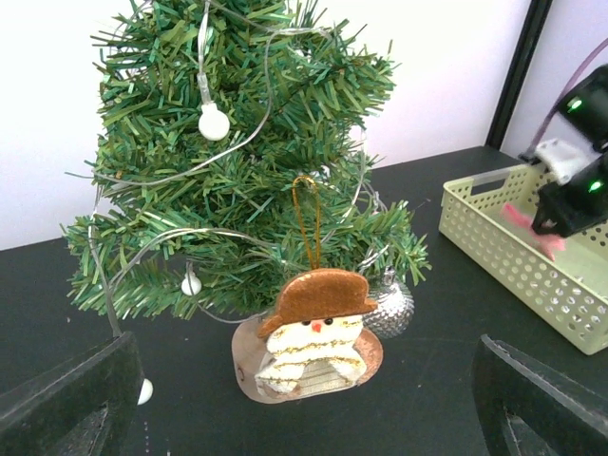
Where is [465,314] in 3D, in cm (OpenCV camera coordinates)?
(20.5, 10.8, 47.7)

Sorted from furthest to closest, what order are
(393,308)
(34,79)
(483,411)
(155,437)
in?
(34,79)
(155,437)
(393,308)
(483,411)

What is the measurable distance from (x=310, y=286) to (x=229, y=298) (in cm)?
14.5

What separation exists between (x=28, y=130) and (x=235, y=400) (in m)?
0.466

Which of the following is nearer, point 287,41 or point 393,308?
point 287,41

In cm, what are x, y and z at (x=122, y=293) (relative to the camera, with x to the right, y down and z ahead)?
(-14.0, 4.7, 28.2)

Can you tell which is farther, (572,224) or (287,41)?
(572,224)

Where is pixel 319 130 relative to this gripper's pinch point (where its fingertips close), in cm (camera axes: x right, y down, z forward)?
(0.6, -8.1, 8.4)

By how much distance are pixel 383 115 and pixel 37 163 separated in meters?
0.615

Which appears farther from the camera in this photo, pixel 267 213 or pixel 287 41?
pixel 267 213

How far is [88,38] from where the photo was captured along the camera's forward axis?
0.487 meters

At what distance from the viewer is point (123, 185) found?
0.599 feet

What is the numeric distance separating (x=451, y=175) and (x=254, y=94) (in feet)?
2.176

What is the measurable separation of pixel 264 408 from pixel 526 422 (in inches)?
13.55

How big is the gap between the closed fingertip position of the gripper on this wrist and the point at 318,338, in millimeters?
105

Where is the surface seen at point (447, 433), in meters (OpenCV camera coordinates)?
(0.138, 0.196, 0.357)

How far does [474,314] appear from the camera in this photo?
0.477 meters

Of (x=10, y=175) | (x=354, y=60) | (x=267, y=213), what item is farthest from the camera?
(x=10, y=175)

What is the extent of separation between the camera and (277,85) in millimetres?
194

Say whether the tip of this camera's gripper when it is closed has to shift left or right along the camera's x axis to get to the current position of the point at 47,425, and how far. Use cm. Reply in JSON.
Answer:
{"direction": "left", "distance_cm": 4.4}

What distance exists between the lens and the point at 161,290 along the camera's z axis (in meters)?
0.291

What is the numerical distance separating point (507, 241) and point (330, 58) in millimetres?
410

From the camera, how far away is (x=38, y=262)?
0.546 metres

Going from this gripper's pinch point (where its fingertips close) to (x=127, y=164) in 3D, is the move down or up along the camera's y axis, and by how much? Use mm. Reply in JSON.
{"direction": "up", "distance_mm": 64}

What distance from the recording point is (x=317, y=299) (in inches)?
7.07

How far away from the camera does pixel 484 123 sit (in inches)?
35.99

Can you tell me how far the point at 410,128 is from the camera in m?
0.820
